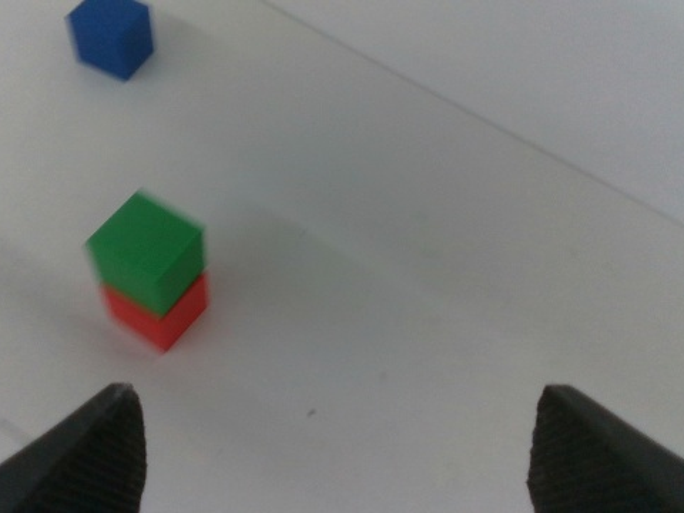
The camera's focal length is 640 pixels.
How far left or right should I steer the arm to line up with the green cube? 10.4 centimeters to the left
Tell me whether the jaws would still fall short of the green cube once pushed 20 centimeters along their axis. Yes
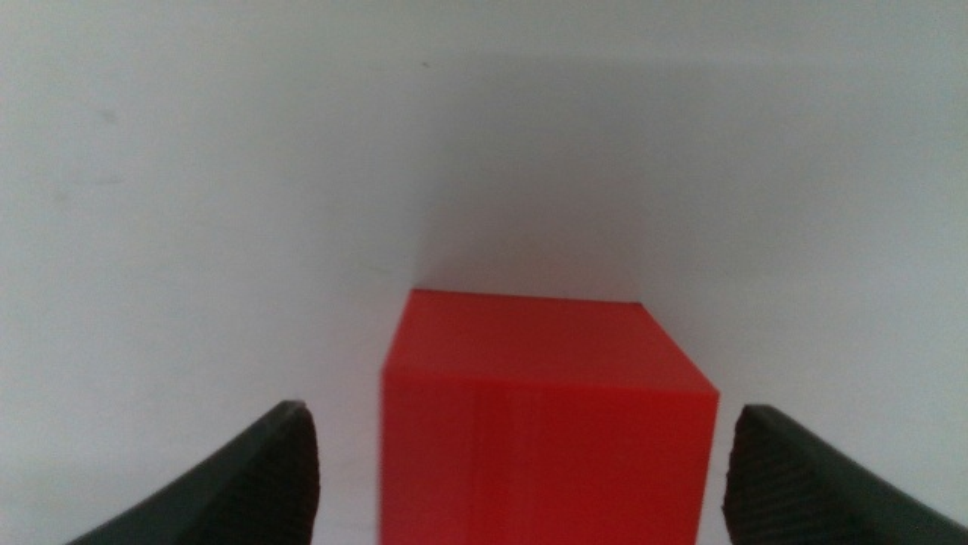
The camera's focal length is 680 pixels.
How far left or right should I steer the arm to line up with the red cube? 0.3 centimeters to the right
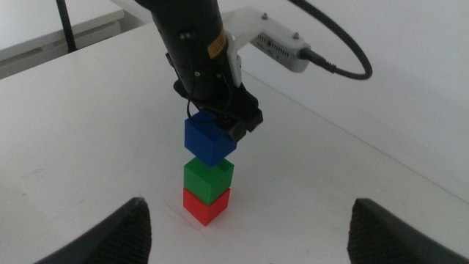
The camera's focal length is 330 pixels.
How far left or right should I steer the arm to line up with the green cube at (207, 180)? 4.3 centimeters to the left
